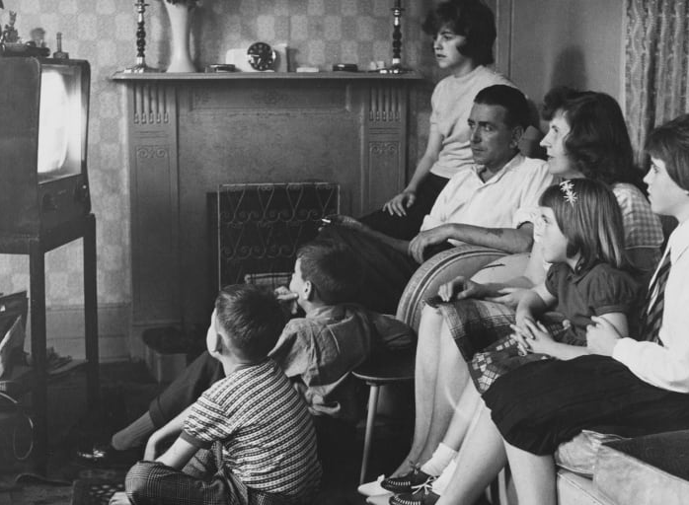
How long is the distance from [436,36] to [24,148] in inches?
73.4

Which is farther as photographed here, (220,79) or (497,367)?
(220,79)

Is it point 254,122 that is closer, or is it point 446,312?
point 446,312

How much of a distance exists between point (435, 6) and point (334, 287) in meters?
2.37

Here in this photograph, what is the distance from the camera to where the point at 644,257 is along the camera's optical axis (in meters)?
2.66

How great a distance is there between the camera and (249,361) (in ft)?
7.82

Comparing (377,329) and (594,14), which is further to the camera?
(594,14)

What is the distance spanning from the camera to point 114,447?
2976 millimetres

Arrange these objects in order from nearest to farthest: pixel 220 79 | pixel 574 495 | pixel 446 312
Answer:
pixel 574 495, pixel 446 312, pixel 220 79

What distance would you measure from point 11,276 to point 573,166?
2.69 metres

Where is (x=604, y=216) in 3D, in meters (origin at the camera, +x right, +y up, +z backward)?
(0.67, 0.09, -2.44)

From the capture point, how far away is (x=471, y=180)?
3.51 metres

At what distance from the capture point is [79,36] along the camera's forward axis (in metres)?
4.30

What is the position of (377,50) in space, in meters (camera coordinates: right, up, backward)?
(0.16, 0.98, -4.65)

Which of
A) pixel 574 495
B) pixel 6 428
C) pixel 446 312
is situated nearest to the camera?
pixel 574 495

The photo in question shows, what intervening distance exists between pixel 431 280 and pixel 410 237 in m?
0.88

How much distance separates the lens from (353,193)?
15.3 feet

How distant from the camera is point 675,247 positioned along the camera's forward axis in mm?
2124

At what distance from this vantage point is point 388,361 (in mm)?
2857

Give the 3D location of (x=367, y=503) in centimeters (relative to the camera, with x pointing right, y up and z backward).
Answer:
(7, -72, -273)

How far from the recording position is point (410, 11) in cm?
468

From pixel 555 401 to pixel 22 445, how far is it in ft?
6.35

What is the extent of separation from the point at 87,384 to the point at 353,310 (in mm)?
1248
